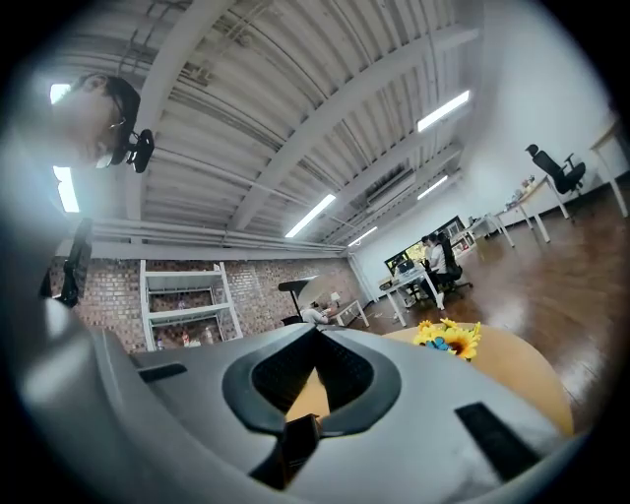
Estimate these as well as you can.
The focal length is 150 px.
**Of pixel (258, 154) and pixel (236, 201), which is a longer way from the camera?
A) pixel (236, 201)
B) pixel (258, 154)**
A

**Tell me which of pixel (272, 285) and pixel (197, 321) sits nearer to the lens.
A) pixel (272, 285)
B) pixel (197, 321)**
B

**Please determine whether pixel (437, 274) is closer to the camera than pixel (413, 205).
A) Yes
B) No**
A

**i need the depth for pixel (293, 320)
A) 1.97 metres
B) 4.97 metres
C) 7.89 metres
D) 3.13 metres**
A

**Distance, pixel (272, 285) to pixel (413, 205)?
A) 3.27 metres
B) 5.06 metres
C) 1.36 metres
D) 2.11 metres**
B

